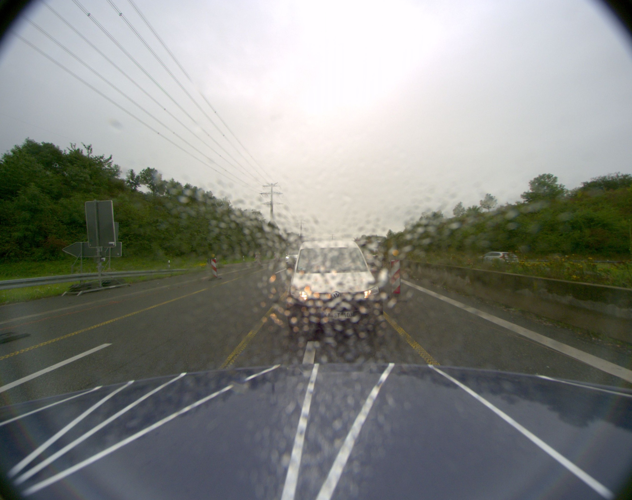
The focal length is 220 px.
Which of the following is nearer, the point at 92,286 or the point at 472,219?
the point at 92,286

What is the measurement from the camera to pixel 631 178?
52.5m

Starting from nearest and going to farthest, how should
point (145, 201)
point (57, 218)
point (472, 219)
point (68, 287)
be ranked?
point (68, 287)
point (57, 218)
point (145, 201)
point (472, 219)

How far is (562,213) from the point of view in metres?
45.0

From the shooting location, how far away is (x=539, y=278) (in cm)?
497

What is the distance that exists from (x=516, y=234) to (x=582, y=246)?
28.7ft

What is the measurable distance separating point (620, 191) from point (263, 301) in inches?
2943

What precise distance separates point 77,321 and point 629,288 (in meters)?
12.1

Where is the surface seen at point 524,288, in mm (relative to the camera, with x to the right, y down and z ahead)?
(4693, 825, 5027)

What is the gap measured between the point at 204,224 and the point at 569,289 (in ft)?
150

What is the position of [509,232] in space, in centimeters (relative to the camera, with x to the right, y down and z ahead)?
(3741, -382, 4323)

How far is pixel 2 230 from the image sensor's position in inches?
779

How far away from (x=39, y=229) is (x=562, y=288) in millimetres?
35144

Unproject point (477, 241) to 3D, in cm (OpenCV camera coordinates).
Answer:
(3621, -258, 5011)

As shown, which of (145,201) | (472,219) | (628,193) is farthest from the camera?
(472,219)

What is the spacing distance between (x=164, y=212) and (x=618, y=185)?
97938 millimetres

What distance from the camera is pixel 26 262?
2011 centimetres

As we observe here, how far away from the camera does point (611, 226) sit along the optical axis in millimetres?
35431

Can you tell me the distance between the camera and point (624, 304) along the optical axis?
131 inches

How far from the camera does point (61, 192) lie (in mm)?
26800

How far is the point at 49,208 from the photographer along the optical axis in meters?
21.1

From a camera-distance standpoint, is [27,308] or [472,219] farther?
[472,219]

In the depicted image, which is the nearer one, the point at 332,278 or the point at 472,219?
the point at 332,278
